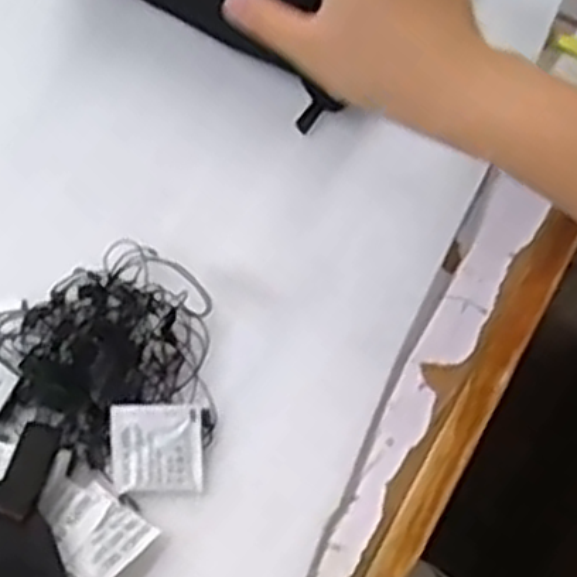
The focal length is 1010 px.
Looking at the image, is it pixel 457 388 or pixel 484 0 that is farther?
pixel 484 0

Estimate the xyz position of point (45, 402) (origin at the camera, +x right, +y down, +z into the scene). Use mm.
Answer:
(-113, 53, 464)

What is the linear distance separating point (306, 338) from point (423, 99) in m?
0.131

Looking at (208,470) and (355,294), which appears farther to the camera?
(355,294)

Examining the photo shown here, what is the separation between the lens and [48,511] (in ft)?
1.420

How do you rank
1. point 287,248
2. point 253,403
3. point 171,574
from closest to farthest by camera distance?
point 171,574
point 253,403
point 287,248

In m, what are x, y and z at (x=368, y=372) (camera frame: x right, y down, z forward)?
(0.039, 0.042, 0.495)

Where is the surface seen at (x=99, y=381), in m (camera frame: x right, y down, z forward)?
(-0.089, 0.044, 0.470)

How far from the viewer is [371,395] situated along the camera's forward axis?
1.600ft

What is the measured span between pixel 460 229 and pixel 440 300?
4.4 centimetres

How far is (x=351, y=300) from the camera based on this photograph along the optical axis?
0.518 metres

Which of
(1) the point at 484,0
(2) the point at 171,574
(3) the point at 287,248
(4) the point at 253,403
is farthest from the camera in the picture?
(1) the point at 484,0

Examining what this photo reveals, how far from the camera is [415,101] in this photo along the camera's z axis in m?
0.443

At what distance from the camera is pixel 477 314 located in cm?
52.4

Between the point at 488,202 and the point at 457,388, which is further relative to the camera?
the point at 488,202

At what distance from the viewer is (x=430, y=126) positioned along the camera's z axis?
44.5 cm

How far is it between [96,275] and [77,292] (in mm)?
13

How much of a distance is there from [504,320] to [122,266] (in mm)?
197

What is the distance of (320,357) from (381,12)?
16.4cm

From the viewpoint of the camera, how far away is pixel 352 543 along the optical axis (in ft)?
1.474

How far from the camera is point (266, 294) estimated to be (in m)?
0.509

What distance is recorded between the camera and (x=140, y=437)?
17.89 inches

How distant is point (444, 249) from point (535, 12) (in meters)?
0.178
